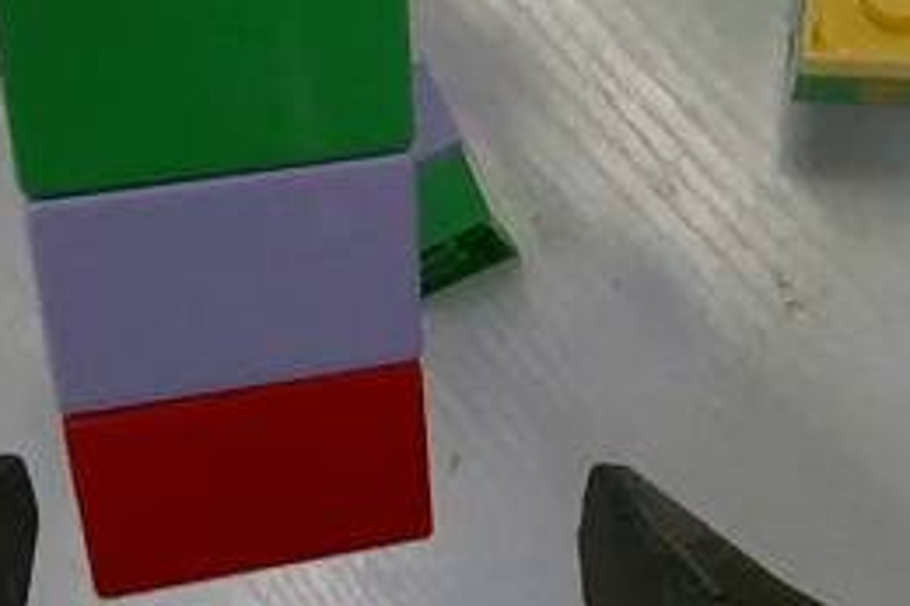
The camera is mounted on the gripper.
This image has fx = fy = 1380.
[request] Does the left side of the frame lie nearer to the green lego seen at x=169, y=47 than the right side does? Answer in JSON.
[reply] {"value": "yes"}
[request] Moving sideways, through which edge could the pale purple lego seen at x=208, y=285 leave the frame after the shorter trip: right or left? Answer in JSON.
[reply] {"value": "left"}
